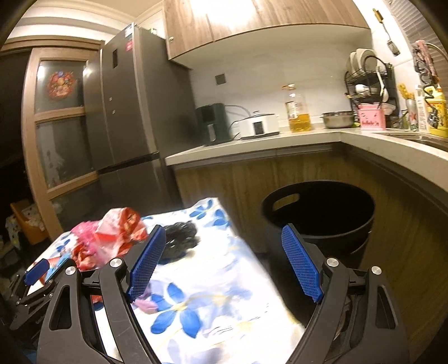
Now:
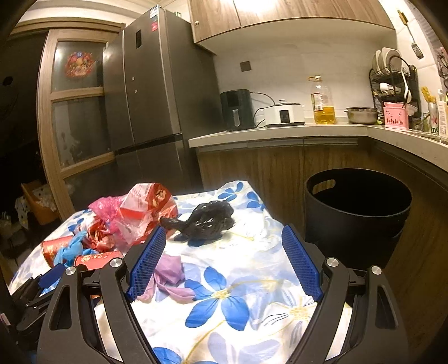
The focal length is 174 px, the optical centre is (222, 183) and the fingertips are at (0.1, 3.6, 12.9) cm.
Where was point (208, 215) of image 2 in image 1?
[170, 237]
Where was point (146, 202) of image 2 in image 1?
[118, 226]
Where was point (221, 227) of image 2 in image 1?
[183, 247]
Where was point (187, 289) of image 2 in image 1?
[151, 302]
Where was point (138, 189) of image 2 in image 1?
[112, 214]
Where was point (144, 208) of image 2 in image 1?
[117, 231]
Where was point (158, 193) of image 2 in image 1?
[129, 217]
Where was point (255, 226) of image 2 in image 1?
[217, 243]
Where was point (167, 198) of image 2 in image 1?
[137, 221]
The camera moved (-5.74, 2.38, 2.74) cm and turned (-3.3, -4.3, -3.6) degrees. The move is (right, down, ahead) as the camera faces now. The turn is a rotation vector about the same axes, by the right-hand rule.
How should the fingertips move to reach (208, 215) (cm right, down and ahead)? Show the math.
Same point in image 1: (170, 237)
Lens distortion: too large to triangulate
Estimated depth ≈ 29.6 cm
Right of the camera = (x − centre x) × depth / focal length = (208 − 222) × 29.6 / 174 = -2.4 cm
Down from the camera = (y − centre y) × depth / focal length = (215 − 183) × 29.6 / 174 = 5.4 cm
Offset = (right, down, depth) − fingertips = (-2.4, 5.4, 29.6) − (0.1, 3.6, 12.9) = (-2.5, 1.8, 16.7) cm
Between the fingers? no
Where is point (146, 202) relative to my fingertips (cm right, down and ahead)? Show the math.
Same point in image 1: (118, 226)
Lens distortion: too large to triangulate
Estimated depth ≈ 30.4 cm
Right of the camera ≈ -14.4 cm
Down from the camera ≈ 3.6 cm
Offset = (right, down, depth) − fingertips = (-14.4, 3.6, 30.4) − (0.1, 3.6, 12.9) = (-14.5, 0.0, 17.5) cm
Between the fingers? no
